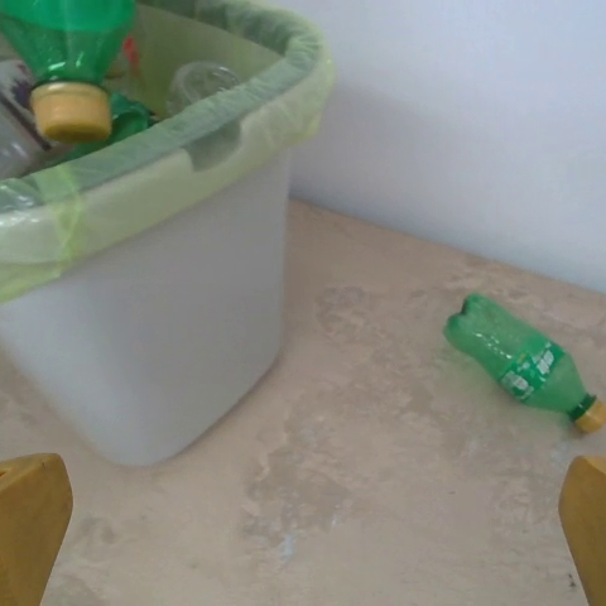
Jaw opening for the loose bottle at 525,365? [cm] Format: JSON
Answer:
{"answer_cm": 6.0}
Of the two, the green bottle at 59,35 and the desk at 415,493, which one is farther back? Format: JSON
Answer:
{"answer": "desk"}
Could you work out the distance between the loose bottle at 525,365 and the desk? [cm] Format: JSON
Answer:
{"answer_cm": 14.9}
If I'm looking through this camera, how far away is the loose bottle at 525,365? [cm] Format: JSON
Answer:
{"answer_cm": 44.2}
